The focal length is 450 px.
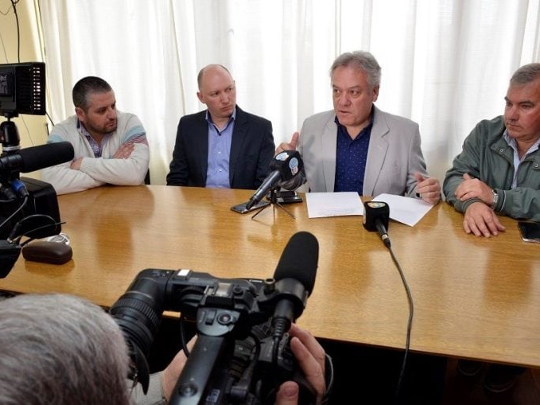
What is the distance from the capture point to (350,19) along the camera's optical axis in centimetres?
275

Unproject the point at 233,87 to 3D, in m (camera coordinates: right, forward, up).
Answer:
(-0.20, 2.52, 0.64)

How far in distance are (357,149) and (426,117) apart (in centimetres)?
73

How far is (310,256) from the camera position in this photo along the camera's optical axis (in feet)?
2.26

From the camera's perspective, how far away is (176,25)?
10.1ft

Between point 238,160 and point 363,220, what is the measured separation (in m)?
1.07

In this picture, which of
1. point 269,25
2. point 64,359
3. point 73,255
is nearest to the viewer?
point 64,359

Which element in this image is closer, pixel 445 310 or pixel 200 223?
pixel 445 310

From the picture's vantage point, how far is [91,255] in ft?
4.97

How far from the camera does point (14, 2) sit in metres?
3.21

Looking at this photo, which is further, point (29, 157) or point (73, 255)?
point (73, 255)

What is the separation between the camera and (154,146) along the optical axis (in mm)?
3361

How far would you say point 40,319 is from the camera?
397 millimetres

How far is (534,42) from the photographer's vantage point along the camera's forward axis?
8.28 feet

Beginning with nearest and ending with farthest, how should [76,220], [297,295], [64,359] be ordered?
[64,359], [297,295], [76,220]

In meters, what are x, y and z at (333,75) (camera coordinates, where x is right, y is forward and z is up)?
(0.31, 2.20, 0.61)

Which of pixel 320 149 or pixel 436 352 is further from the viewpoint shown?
pixel 320 149

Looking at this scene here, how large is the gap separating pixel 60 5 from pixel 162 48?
0.84 metres

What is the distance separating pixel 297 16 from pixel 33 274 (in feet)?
7.08

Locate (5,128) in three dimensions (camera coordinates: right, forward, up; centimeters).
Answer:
(-81, 139, 23)

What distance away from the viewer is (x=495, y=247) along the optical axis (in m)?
1.49

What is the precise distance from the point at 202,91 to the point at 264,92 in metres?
0.62

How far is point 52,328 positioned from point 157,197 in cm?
175
